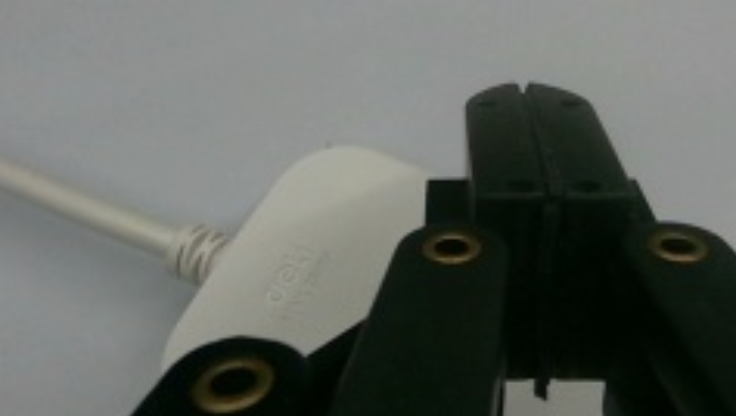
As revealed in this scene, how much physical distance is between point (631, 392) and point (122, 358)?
0.129 m

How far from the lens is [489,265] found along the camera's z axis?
0.234 ft

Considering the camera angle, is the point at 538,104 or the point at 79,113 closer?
the point at 538,104

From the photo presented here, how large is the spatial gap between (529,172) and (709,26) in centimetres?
15.6

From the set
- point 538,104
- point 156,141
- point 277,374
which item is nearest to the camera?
point 277,374

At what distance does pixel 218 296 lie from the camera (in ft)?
0.450

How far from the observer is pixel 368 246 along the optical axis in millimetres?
139

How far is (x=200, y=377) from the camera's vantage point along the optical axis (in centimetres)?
6.4

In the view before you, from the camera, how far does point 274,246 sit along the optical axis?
141 millimetres

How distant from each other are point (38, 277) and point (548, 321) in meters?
0.143

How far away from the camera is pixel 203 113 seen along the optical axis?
0.666 ft

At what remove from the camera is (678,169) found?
0.177 m

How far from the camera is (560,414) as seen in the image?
0.119m

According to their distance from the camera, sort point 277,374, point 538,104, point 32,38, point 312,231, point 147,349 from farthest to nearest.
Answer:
point 32,38 > point 147,349 > point 312,231 > point 538,104 > point 277,374

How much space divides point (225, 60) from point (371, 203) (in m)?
0.092

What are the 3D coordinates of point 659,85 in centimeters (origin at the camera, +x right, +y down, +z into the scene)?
(8.8, -3.7, 19.1)

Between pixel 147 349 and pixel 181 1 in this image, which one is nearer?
pixel 147 349

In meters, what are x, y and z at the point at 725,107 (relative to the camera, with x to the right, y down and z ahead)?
(0.106, -0.030, 0.185)

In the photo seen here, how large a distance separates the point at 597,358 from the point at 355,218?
6.9 centimetres

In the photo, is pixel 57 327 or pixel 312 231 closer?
pixel 312 231

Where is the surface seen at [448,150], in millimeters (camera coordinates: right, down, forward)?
(23, -16, 188)

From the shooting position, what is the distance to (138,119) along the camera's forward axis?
20.5cm

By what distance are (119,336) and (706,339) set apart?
146 millimetres
